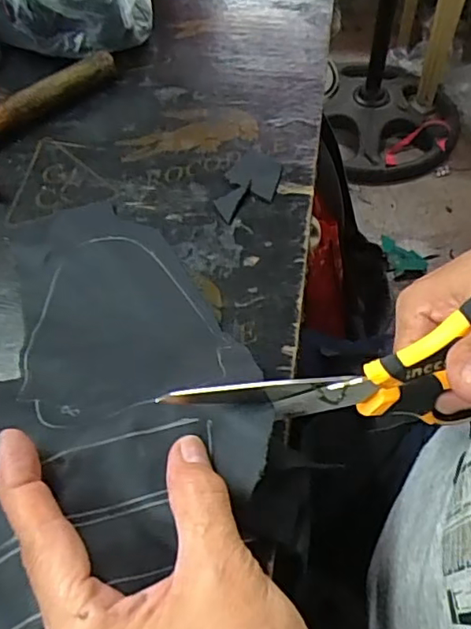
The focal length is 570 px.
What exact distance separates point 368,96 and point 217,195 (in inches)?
46.91

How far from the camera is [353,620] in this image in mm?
420

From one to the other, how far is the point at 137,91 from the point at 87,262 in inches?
7.54

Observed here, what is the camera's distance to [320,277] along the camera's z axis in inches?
28.96

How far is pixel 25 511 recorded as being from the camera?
206mm

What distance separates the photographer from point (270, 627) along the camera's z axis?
0.604 feet

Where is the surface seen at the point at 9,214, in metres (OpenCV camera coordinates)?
(-0.158, -0.070, 0.400)

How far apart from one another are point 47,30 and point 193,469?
1.342 ft

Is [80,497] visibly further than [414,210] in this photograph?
No

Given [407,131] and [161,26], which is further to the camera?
[407,131]

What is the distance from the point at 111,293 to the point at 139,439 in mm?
133

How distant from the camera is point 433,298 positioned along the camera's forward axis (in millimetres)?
290

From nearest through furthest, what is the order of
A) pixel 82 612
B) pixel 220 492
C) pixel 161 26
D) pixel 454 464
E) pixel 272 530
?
pixel 82 612 → pixel 220 492 → pixel 272 530 → pixel 454 464 → pixel 161 26

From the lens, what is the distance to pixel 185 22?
536mm

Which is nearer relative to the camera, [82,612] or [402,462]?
[82,612]

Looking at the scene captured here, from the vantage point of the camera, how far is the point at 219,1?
554 millimetres

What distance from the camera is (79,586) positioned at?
0.631 feet

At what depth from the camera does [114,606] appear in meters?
0.188

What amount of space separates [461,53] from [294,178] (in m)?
1.518

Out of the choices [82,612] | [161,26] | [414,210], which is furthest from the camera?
[414,210]

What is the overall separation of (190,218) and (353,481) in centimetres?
21.0

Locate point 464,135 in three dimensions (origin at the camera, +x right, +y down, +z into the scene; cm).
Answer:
(59.1, -46.3, 143.9)

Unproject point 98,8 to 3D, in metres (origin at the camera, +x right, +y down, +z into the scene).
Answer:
(-0.111, -0.248, 0.453)
